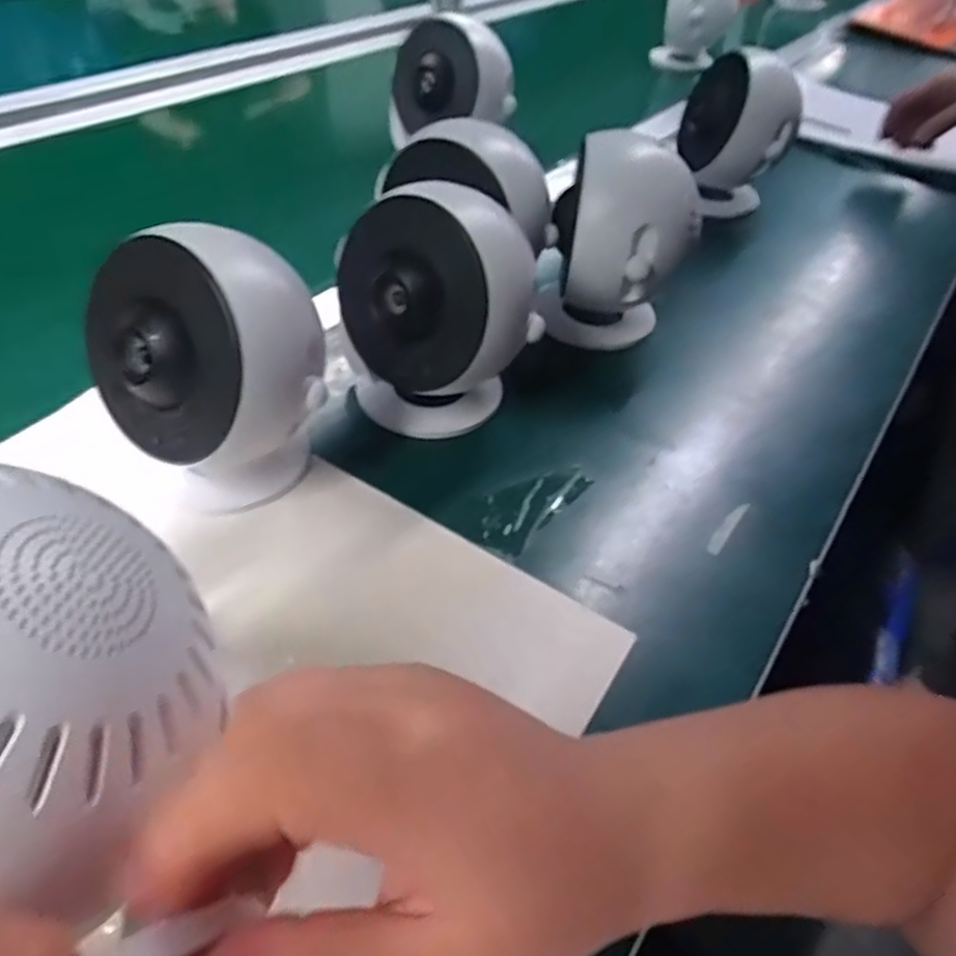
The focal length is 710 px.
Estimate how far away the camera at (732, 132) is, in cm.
66.1
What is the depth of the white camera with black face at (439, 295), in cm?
41.3
